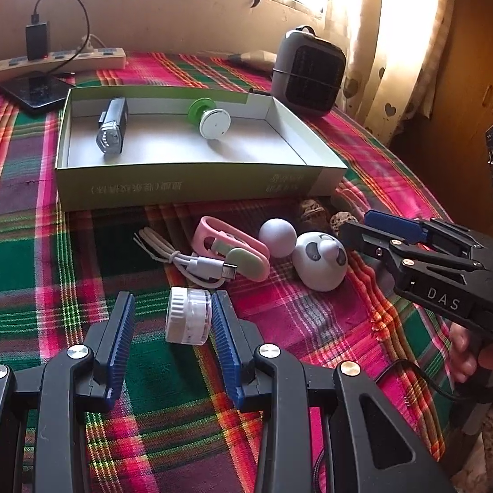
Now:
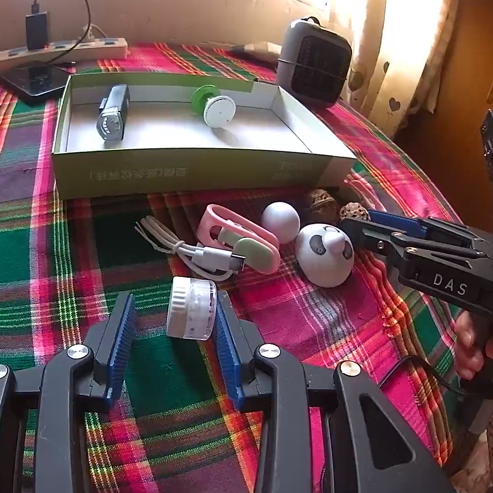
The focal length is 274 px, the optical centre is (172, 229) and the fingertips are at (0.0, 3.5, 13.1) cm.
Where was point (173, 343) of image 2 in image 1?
[171, 347]
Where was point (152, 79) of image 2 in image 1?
[150, 91]
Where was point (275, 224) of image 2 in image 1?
[272, 237]
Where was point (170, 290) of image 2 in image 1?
[168, 297]
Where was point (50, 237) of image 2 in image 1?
[53, 247]
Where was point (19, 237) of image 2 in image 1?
[24, 247]
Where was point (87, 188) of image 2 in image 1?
[88, 201]
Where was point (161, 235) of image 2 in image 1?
[158, 245]
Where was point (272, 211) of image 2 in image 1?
[269, 226]
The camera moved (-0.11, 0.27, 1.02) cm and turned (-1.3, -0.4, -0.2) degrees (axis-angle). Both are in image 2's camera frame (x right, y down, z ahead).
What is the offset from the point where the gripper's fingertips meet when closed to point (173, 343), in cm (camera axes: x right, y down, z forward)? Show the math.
Same point in image 1: (171, 347)
Lens distortion: small
Without the rotation = (171, 347) rotated by (1.3, 0.4, 0.2) degrees = (173, 340)
Disparity in y = 340 − 343 = -3 px, too small to triangulate
Depth by eye ≈ 12.0 cm
Right of the camera ≈ 0.1 cm
Down from the camera ≈ 5.3 cm
Offset = (right, down, depth) − fingertips = (0.1, 5.3, 12.0) − (0.0, 3.5, 13.1) = (0.1, 1.8, -1.1) cm
Between the fingers? maybe
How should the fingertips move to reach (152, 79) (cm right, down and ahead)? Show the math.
Same point in image 1: (150, 91)
Lens distortion: too large to triangulate
Depth by eye ≈ 25.1 cm
Right of the camera ≈ -2.1 cm
Down from the camera ≈ -15.5 cm
Offset = (right, down, depth) − fingertips = (-2.1, -15.5, 25.1) − (0.0, 3.5, 13.1) = (-2.1, -19.0, 12.0) cm
Between the fingers? no
